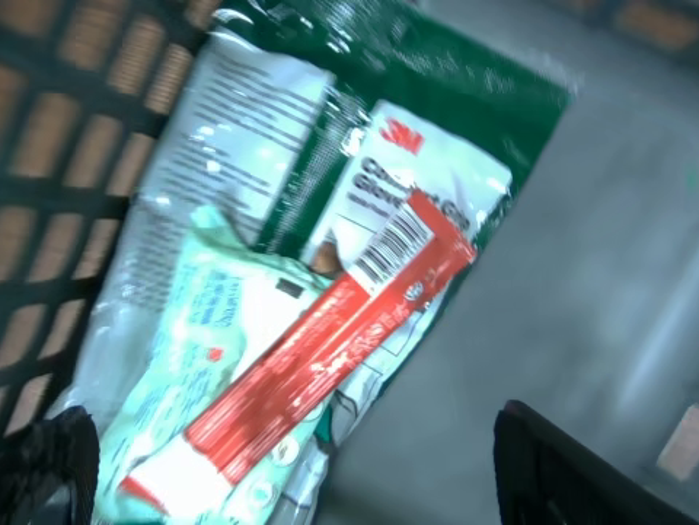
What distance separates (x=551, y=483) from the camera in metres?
0.071

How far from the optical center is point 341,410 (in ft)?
0.633

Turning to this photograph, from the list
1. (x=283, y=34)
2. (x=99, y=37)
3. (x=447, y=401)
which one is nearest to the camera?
(x=99, y=37)

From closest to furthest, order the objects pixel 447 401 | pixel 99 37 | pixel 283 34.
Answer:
pixel 99 37
pixel 283 34
pixel 447 401

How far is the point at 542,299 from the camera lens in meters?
0.198

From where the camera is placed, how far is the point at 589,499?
0.064 meters

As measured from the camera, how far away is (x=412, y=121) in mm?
183

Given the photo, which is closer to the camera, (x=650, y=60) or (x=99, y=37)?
(x=99, y=37)

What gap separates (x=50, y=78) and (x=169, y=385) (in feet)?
0.372

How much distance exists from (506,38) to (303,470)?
0.186m

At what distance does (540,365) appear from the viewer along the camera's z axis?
199 millimetres

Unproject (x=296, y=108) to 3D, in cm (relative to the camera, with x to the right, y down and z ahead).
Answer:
(-2.1, -5.9, 18.0)

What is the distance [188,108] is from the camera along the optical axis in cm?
17.9

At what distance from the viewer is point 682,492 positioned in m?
0.174

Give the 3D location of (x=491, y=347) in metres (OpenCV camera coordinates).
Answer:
(0.058, 0.035, 0.200)

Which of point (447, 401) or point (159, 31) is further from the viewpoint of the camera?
point (447, 401)

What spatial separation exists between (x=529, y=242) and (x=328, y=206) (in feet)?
0.273

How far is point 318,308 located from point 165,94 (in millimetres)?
105

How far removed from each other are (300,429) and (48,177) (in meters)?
0.132

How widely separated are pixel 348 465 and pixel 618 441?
0.109 metres

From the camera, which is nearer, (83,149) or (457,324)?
(83,149)

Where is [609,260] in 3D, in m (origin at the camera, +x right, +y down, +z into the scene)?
(0.103, -0.001, 0.196)

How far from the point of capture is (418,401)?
0.662 feet
